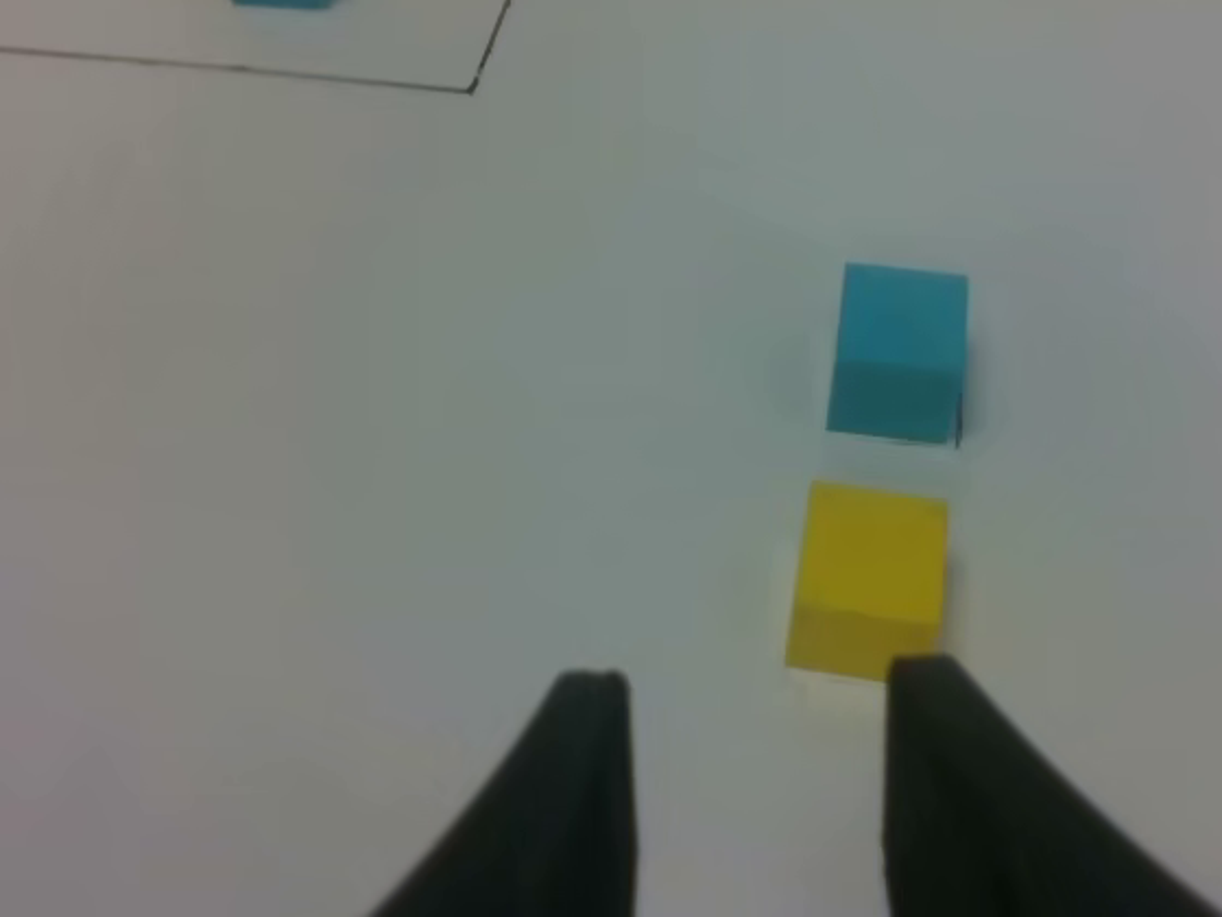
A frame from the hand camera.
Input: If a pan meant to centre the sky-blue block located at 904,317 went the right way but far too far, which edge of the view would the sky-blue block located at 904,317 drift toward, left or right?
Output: Left
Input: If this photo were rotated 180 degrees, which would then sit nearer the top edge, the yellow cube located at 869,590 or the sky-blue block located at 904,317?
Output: The yellow cube
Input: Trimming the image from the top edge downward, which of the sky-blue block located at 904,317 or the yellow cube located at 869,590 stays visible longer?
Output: The yellow cube
